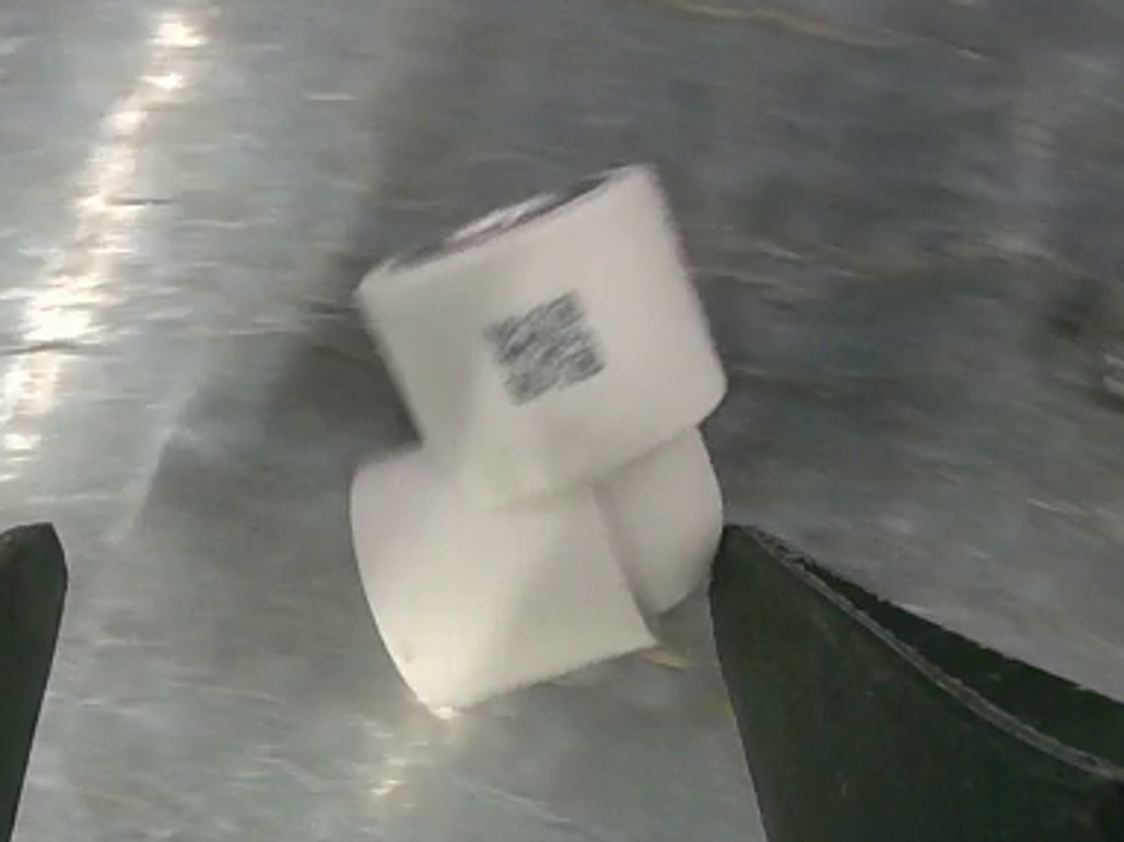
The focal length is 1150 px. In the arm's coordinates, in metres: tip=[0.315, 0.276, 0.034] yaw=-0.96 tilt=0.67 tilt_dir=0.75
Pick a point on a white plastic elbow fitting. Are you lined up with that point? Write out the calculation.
White plastic elbow fitting: pixel (538, 438)
Where the gripper would land, going straight down: (384, 555)
Offset right in the picture ≈ 0.020 m
Offset up in the picture ≈ 0.019 m
Picture right, in the arm's axes = (cos(yaw), sin(yaw)) = (cos(-0.96), sin(-0.96)) = (0.574, -0.819)
Picture up, in the arm's axes = (-sin(yaw), cos(yaw)) = (0.819, 0.574)
Move = offset right × picture right + offset up × picture up = 0.020 × (0.574, -0.819) + 0.019 × (0.819, 0.574) = (0.027, -0.005) m
Goal = tip + move = (0.315, 0.276) + (0.027, -0.005) = (0.342, 0.271) m
Distance to move = √(0.027² + (-0.005)²) = 0.027 m
Lined up (within 0.02 m)? 0.027 ≥ 0.02, so no
